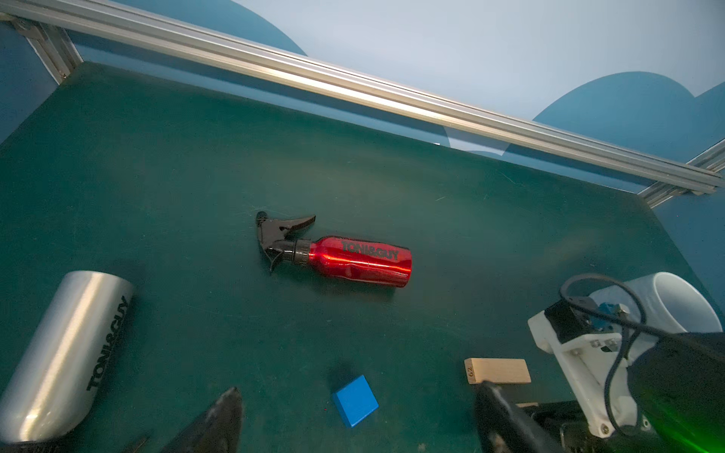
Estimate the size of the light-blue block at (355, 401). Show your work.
True size ≈ 3.2 cm
Opposite edges: (340, 412), (371, 391)
Size in the image = √((371 - 340)² + (412 - 391)²) = 37 px
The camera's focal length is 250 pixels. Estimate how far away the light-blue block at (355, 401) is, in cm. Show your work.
Depth = focal length × true size / size in the image = 250 × 3.2 / 37 = 21.6 cm
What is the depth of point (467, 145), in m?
0.496
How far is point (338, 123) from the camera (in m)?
0.448
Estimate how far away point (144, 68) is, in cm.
38.2
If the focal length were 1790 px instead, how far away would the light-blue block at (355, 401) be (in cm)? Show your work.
Depth = focal length × true size / size in the image = 1790 × 3.2 / 37 = 154.8 cm
